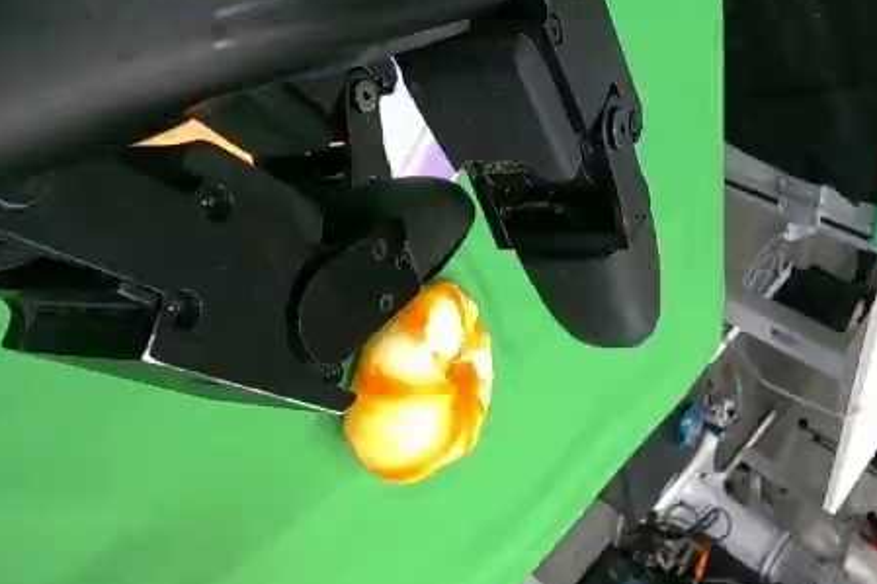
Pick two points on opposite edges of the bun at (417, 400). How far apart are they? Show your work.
Actual size ≈ 10.5 cm
Edges: (397, 483), (448, 282)
Size in pixels = sqrt((448 - 397)^2 + (483 - 282)^2) = 207 px
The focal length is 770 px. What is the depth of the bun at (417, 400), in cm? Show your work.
Depth = focal length * actual size / size in pixels = 770 * 10.5 / 207 = 39.1 cm
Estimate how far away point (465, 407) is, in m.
0.406
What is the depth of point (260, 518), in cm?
38.5
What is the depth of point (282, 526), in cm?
39.8
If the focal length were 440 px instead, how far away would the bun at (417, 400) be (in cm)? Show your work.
Depth = focal length * actual size / size in pixels = 440 * 10.5 / 207 = 22.3 cm
